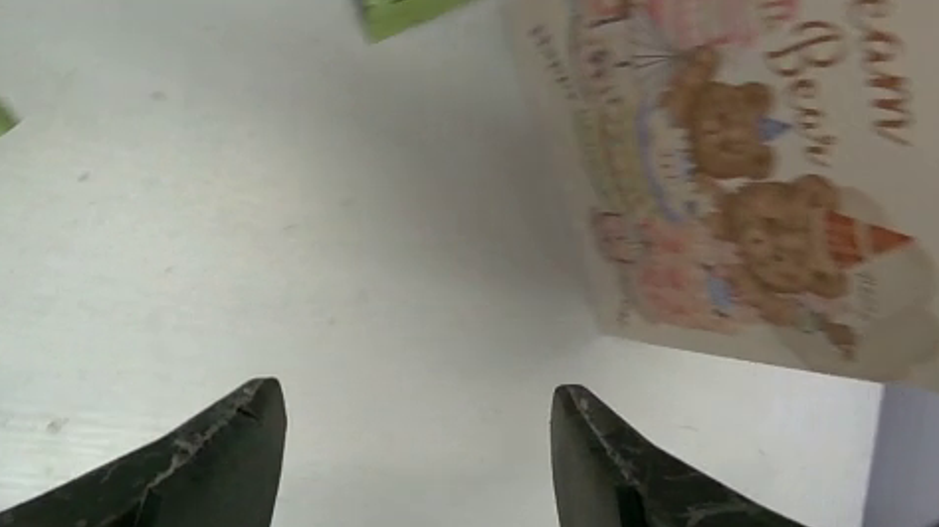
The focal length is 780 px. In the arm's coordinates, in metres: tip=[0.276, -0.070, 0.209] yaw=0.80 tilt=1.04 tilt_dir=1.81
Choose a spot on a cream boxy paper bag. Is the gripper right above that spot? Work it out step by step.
Cream boxy paper bag: at (811, 98)
Spot straight below the gripper: (94, 332)
Gap right in the image ≈ 0.224 m
Gap up in the image ≈ 0.092 m
Image right, in the arm's axes = (cos(yaw), sin(yaw)) = (cos(0.80), sin(0.80)) = (0.697, 0.717)
Image up, in the arm's axes = (-sin(yaw), cos(yaw)) = (-0.717, 0.697)
Move = gap right × image right + gap up × image up = 0.224 × (0.697, 0.717) + 0.092 × (-0.717, 0.697) = (0.090, 0.225) m
New position = tip + move = (0.276, -0.070) + (0.090, 0.225) = (0.366, 0.155) m
Length of the move = √(0.090² + 0.225²) = 0.242 m
Lined up (within 0.02 m)? 0.242 ≥ 0.02, so no
